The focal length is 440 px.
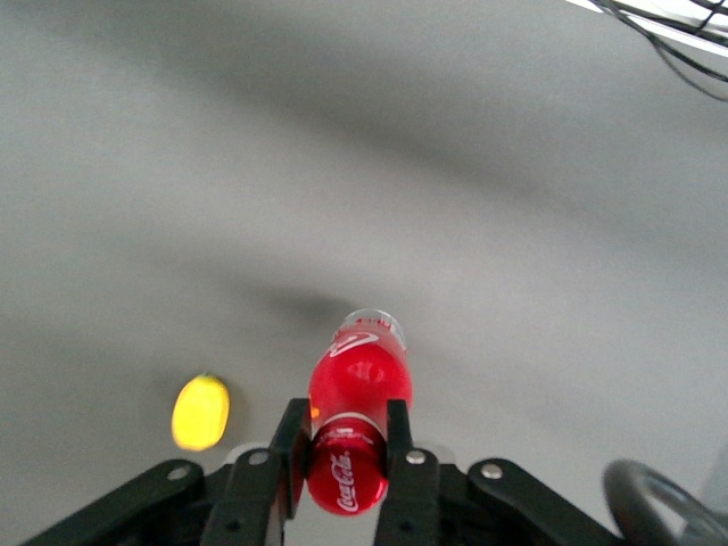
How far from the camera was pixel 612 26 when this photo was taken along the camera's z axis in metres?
0.421

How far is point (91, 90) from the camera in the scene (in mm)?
450

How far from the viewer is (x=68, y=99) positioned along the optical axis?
45.2 cm

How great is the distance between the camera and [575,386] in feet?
1.531

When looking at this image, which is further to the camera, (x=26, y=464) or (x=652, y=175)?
(x=26, y=464)

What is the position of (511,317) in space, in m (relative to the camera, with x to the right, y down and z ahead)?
(0.149, 0.047, 0.460)

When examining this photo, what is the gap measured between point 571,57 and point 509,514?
0.458m

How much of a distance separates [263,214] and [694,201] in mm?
439

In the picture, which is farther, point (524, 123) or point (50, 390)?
point (50, 390)

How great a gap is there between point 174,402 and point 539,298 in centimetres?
41.5

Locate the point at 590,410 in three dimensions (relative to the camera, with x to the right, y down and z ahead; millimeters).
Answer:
(239, 147, 469)

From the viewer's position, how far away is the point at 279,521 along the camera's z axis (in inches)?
4.25

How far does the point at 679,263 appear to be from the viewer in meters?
0.446

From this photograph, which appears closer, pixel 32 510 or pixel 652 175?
pixel 652 175

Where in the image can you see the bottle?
(358, 382)

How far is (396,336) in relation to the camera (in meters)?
0.253

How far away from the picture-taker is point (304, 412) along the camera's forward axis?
142mm

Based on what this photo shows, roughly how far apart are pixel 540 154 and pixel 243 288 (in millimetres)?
337
